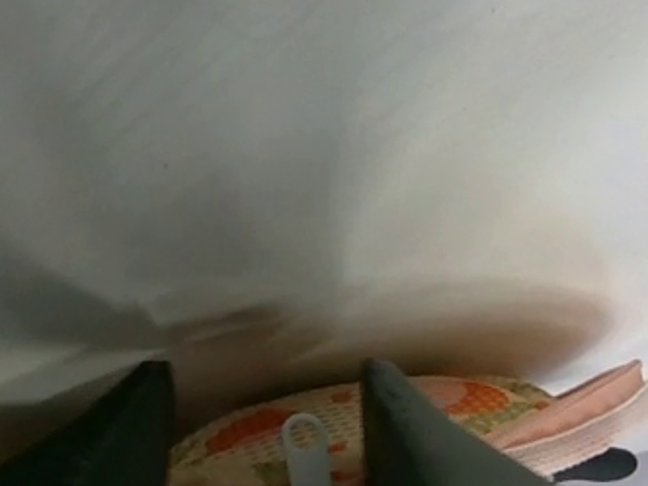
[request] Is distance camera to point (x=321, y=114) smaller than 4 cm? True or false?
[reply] False
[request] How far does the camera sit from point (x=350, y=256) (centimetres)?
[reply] 12.5 cm
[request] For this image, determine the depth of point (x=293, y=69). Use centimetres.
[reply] 7.5 cm
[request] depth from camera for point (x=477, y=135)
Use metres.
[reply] 0.096 m
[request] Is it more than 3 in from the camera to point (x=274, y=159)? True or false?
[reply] True
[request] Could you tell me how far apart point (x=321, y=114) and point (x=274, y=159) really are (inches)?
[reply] 0.4 in
